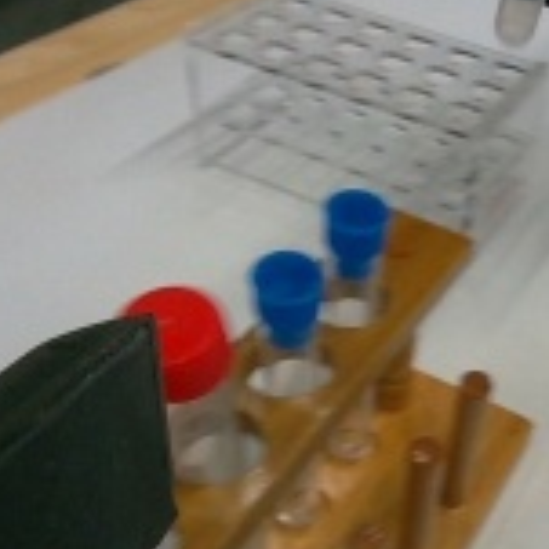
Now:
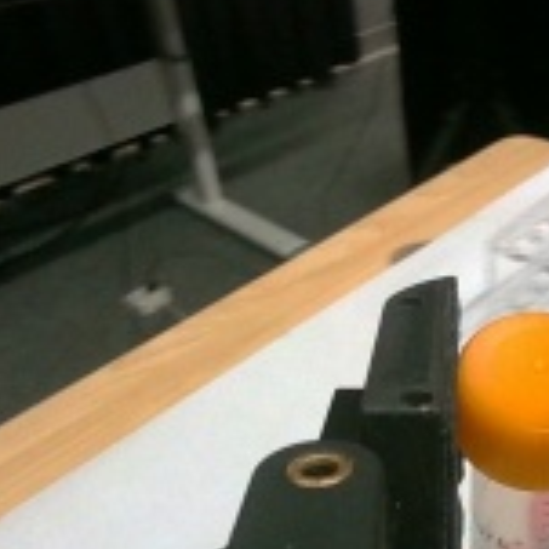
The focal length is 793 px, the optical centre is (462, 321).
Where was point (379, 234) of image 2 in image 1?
[73, 52]
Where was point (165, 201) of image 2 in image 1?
out of view
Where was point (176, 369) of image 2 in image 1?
out of view
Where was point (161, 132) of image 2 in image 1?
out of view
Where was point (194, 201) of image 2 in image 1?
out of view
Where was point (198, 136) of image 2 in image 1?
out of view
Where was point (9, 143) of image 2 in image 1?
out of view
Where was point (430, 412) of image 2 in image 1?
on the gripper
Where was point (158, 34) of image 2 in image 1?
out of view
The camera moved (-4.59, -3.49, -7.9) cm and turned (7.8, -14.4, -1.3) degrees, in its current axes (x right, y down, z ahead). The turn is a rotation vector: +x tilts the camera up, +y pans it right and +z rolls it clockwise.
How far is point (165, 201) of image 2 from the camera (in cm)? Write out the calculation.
Match in image 1: out of view, so can't triangulate
Depth ≈ 210.3 cm
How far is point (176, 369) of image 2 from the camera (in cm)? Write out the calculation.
Match in image 1: out of view, so can't triangulate
Depth ≈ 54.0 cm
